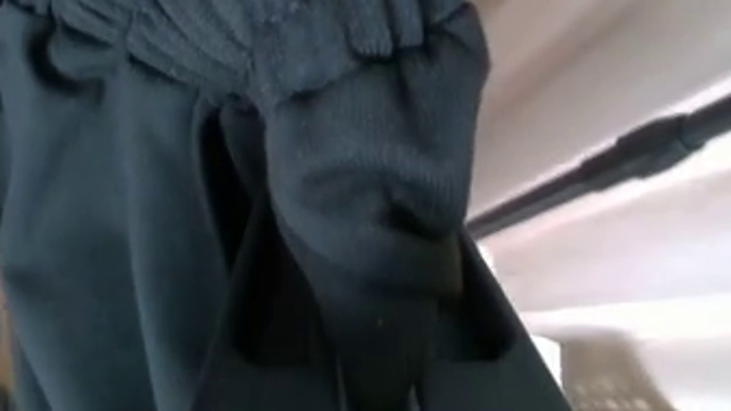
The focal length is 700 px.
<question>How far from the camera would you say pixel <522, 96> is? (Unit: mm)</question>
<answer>About 944 mm.</answer>
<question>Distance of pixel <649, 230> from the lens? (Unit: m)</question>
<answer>It's roughly 0.93 m from the lens.</answer>
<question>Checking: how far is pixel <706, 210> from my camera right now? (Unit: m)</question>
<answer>Close to 0.85 m.</answer>
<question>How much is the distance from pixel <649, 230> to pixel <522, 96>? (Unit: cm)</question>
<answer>It comes to 23 cm.</answer>
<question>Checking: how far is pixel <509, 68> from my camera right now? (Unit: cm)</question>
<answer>90 cm, roughly.</answer>
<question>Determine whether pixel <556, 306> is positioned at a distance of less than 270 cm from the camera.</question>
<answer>Yes.</answer>
